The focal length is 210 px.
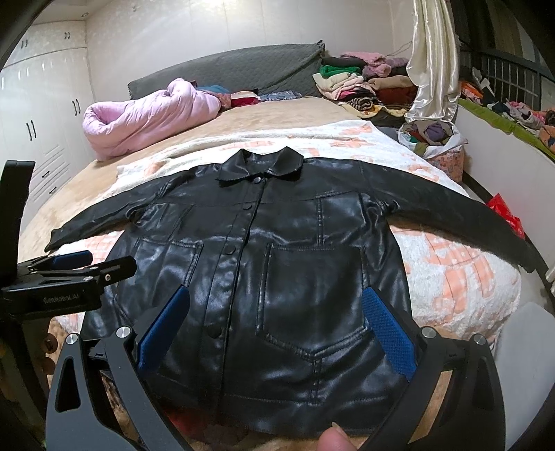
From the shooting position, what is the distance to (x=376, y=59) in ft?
3.839

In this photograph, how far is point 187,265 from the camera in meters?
0.262

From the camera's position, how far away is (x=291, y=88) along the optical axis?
1.750 meters

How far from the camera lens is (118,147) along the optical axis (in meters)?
0.934

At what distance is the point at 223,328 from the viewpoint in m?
0.203

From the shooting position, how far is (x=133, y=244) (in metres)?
0.297

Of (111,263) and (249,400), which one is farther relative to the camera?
(249,400)

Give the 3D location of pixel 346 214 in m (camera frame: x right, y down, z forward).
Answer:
(0.103, -0.020, 0.304)

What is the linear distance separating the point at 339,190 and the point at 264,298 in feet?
0.741

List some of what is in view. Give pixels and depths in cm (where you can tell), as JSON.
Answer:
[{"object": "grey headboard", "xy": [225, 69], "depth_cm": 164.2}, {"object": "black leather jacket", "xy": [270, 263], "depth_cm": 25.8}, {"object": "cream curtain", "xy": [433, 62]}, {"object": "rolled pink quilt", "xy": [145, 118], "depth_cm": 88.5}]

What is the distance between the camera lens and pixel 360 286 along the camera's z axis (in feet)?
0.723

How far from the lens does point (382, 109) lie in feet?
4.441

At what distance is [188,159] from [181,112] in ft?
2.106

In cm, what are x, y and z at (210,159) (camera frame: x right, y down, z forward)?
(-20.3, -20.6, 60.0)

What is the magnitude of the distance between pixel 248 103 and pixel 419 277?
184.4 cm

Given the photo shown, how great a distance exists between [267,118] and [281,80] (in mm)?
1086

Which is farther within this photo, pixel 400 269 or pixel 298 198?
pixel 298 198

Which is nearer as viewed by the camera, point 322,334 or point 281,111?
point 322,334
